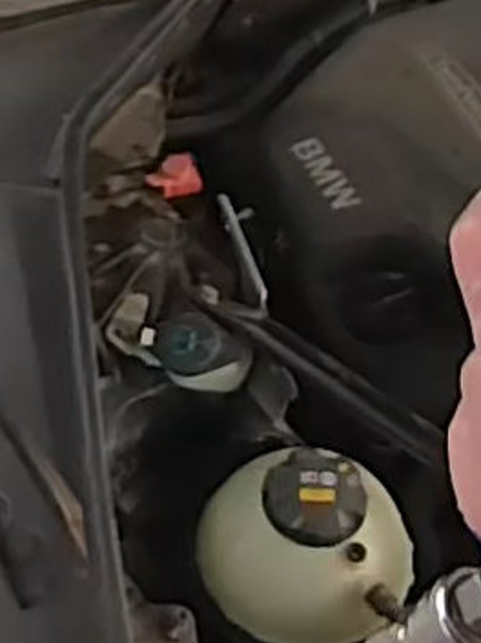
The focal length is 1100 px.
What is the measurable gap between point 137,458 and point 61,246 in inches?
7.47

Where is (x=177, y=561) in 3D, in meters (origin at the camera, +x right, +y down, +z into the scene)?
(-0.052, 0.198, 0.907)

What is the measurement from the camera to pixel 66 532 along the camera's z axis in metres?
0.840

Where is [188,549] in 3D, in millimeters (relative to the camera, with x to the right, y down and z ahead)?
(-43, 189, 912)

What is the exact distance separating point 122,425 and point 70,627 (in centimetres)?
18.6

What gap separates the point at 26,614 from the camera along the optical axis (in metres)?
0.799

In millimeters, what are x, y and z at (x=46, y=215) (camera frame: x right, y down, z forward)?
(-170, -93, 955)

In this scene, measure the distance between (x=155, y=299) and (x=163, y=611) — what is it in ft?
0.888

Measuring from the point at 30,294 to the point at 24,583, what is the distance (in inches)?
9.36

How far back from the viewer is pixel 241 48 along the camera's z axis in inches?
51.74

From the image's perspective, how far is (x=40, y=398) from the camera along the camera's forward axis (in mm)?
887

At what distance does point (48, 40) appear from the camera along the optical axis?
110.7cm

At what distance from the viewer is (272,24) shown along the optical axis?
1.298 m

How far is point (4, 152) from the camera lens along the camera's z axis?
3.377 feet

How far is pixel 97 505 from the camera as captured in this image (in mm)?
829

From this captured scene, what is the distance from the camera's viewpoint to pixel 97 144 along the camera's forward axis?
3.428ft
